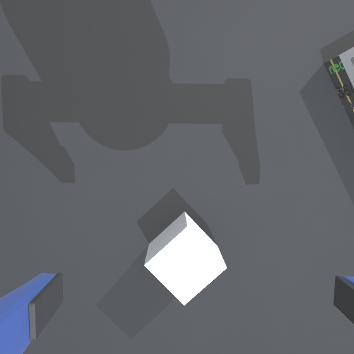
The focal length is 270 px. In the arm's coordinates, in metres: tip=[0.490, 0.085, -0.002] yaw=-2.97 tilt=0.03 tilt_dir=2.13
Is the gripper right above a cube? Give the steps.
Cube: pixel (184, 258)
Spot straight below the gripper: (191, 247)
Error right in the image ≈ -0.003 m
Error up in the image ≈ -0.006 m
Image right, in the arm's axes = (cos(yaw), sin(yaw)) = (cos(-2.97), sin(-2.97)) = (-0.985, -0.171)
Image up, in the arm's axes = (-sin(yaw), cos(yaw)) = (0.171, -0.985)
Move = error right × image right + error up × image up = -0.003 × (-0.985, -0.171) + (-0.006) × (0.171, -0.985) = (0.002, 0.006) m
New position = tip + move = (0.490, 0.085) + (0.002, 0.006) = (0.492, 0.091) m
Length of the move = √(0.002² + 0.006²) = 0.006 m
Lined up (within 0.02 m)? 0.006 < 0.02, so yes
